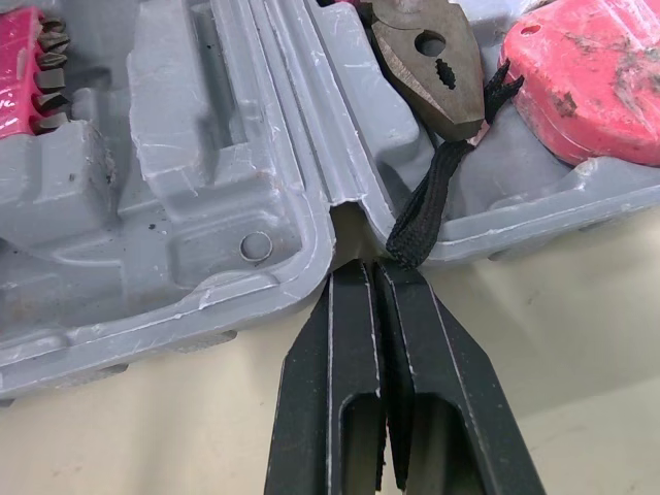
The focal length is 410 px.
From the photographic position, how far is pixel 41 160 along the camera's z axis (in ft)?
0.33

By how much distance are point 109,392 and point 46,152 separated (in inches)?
2.49

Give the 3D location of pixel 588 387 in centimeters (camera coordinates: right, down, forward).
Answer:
(6.4, 3.5, 9.9)

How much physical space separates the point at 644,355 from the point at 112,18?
18.4 cm

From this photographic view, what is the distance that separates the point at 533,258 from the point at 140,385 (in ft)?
0.35

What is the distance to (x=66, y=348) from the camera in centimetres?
7.8

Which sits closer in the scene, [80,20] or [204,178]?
[204,178]

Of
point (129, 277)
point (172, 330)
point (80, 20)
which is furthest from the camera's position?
point (80, 20)

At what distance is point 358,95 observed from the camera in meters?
0.10

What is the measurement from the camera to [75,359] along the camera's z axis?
78mm

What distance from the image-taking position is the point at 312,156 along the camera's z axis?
0.09 metres

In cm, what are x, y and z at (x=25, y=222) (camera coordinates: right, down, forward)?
(-7.6, -0.6, 10.0)

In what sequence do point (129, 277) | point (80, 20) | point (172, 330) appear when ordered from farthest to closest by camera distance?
point (80, 20) > point (129, 277) > point (172, 330)

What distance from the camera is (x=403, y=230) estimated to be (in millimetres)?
85

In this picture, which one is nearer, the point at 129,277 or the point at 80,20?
the point at 129,277

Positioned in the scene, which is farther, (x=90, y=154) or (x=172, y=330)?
(x=90, y=154)

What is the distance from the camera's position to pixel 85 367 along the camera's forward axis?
78 millimetres

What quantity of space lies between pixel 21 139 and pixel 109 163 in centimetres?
2.0

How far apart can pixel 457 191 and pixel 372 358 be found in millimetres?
64

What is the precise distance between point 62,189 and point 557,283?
129 mm

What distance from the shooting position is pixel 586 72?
9.7 centimetres

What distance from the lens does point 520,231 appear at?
8.6cm

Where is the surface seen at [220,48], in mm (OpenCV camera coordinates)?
(-35, -63, 128)
